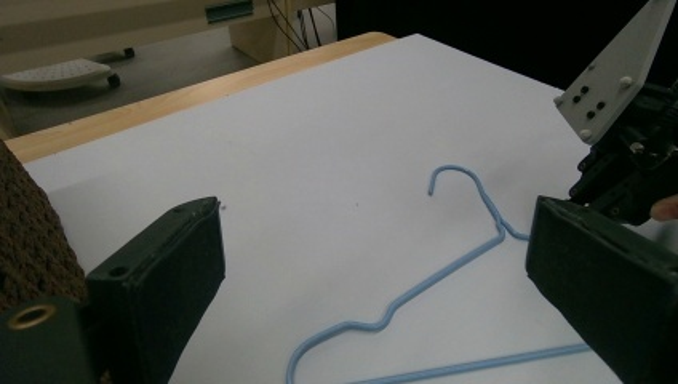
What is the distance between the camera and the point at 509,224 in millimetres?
316

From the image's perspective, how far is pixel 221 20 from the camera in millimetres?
1371

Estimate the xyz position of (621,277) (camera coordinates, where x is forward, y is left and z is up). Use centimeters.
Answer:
(6.6, -5.4, -1.6)

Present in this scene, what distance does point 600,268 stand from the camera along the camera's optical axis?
2.77 inches

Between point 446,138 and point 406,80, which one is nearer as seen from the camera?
point 446,138

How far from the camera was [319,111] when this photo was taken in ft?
1.450

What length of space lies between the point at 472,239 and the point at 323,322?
5.86 inches

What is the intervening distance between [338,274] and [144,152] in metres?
0.252

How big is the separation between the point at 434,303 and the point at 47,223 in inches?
11.28

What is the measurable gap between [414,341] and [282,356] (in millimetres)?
89

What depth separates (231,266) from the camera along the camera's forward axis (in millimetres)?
273

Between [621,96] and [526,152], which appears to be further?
[526,152]

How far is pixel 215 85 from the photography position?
0.512 meters

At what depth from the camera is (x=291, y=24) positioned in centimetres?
156.7

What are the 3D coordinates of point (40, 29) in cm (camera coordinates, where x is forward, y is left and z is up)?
(104.5, 90.4, 49.3)

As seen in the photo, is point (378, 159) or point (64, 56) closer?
point (378, 159)

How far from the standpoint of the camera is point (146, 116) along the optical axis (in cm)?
45.0

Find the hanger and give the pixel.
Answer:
(442,274)
